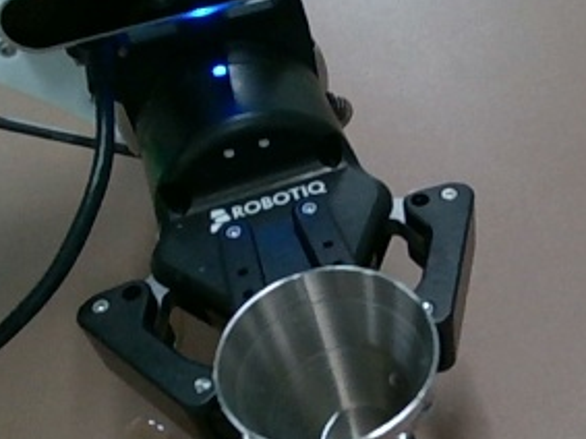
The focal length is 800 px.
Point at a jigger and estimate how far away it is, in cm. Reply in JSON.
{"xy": [328, 361], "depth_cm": 20.3}
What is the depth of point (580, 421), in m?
0.31
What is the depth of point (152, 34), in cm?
23.7
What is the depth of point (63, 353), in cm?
38.4
